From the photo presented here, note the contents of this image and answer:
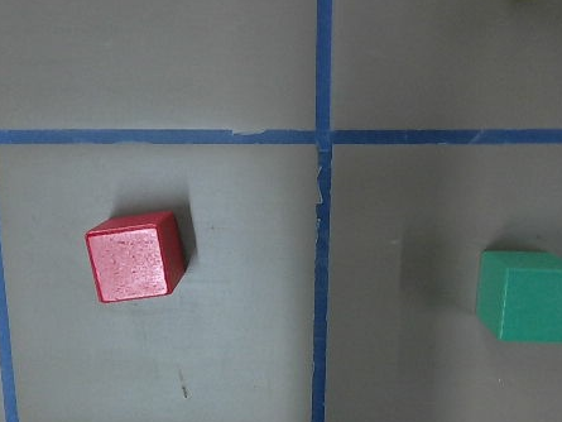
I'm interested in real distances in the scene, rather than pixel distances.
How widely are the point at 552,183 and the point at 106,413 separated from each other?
37.0 cm

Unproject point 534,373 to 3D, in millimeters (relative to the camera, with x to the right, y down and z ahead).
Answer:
(189, 121, 436)

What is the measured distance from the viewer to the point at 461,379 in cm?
43.8

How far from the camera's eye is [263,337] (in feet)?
1.424

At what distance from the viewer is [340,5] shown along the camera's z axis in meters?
0.395

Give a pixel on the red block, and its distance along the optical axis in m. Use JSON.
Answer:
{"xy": [137, 258], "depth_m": 0.370}

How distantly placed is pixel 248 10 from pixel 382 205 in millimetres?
160

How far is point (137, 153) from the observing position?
1.352 feet

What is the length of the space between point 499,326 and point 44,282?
1.055 feet

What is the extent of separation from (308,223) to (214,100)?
0.108 metres

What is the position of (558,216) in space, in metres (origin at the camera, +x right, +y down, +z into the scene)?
(0.193, 0.004, 0.417)

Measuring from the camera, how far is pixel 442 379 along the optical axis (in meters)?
0.438

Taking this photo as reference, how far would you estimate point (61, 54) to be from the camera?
401mm

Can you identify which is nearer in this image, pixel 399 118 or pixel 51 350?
pixel 399 118

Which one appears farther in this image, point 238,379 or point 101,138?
point 238,379

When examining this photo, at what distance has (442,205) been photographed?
416mm

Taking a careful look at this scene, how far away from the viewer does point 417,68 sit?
0.401 metres
